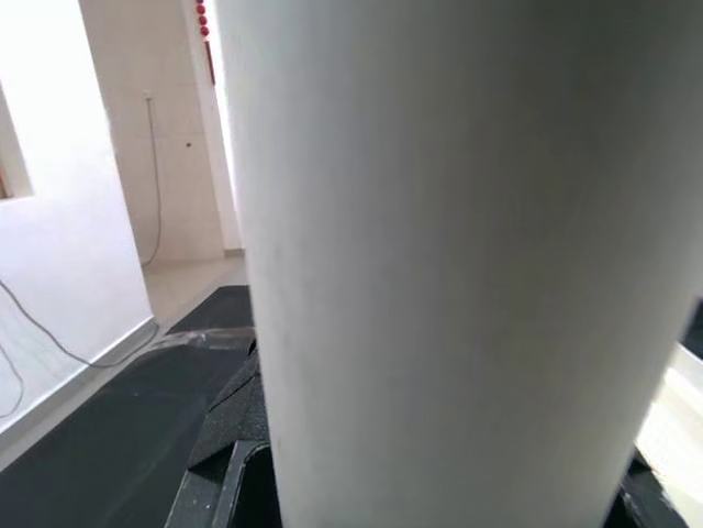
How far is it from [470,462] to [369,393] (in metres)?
0.01

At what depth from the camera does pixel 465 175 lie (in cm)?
4.0

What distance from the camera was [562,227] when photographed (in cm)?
4.2

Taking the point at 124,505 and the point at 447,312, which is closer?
the point at 447,312

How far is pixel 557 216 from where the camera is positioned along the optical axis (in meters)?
0.04

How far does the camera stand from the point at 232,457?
0.06 meters

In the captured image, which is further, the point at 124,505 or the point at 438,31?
the point at 124,505

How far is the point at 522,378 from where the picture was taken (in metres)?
0.05

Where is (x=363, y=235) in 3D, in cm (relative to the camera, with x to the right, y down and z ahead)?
(0.1, -0.3, 4.5)

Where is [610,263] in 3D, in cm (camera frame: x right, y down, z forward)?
(2.5, 0.0, 4.4)

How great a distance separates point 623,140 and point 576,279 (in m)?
0.01

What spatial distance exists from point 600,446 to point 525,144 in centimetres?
3.9

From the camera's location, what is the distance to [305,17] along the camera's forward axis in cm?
4.1

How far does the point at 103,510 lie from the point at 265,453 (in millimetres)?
414

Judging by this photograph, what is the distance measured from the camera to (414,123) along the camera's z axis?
4.0 cm

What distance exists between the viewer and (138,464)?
425mm

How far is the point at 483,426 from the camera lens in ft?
0.17

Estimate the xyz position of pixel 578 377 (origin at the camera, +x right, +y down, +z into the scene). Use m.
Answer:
(0.024, 0.013, 0.048)

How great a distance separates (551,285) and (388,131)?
0.072 ft
